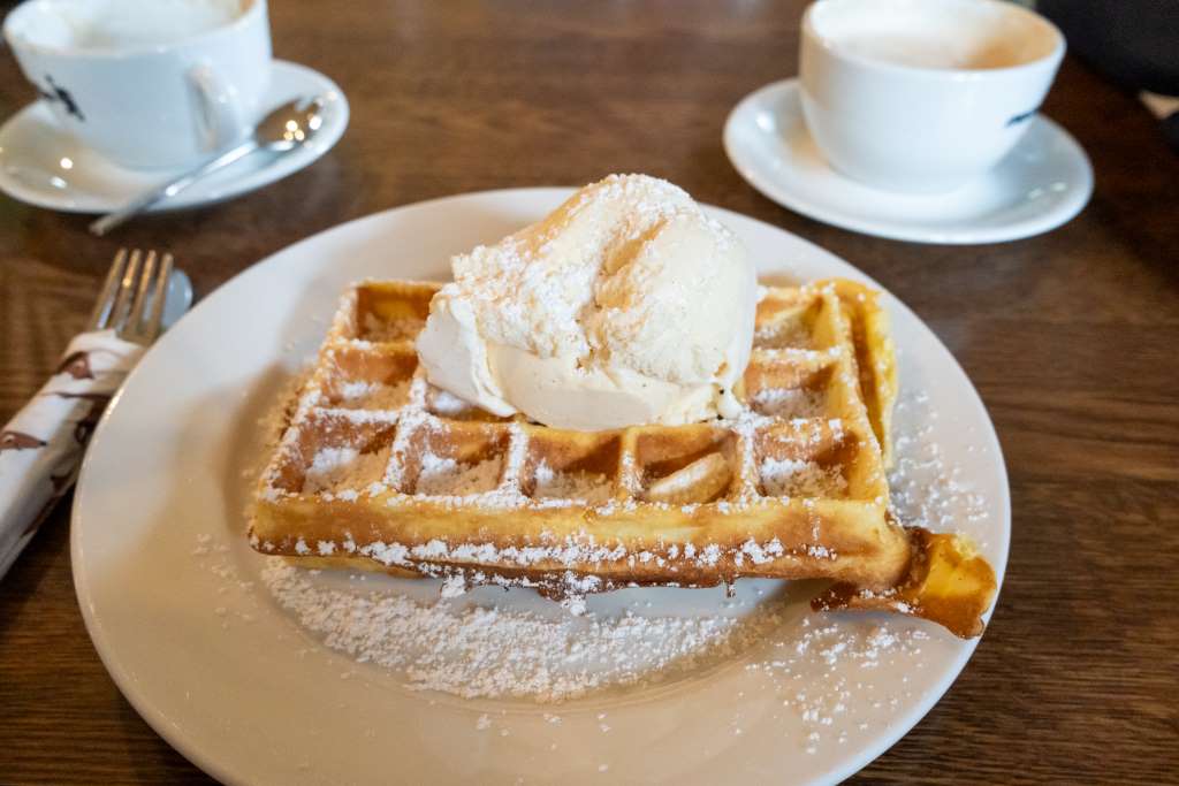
Input: Has the metal spoon at [261, 138] got more than 70 cm of space between it and the camera?
Output: No
Input: Work out whether the belgian waffle at [622, 480] or the fork at [134, 297] is the more distant one.
Output: The fork
Input: what is distance of the scoop of vanilla ice cream to the camera
In centimetres, please.
Output: 26.9 cm
Input: Quick one: depth of the white saucer at [904, 216]? In centimetres, please.
Output: 39.0 cm
Input: need distance the scoop of vanilla ice cream at [599, 313] to the white saucer at [904, 216]
In centimetres, please.
Output: 17.4 cm
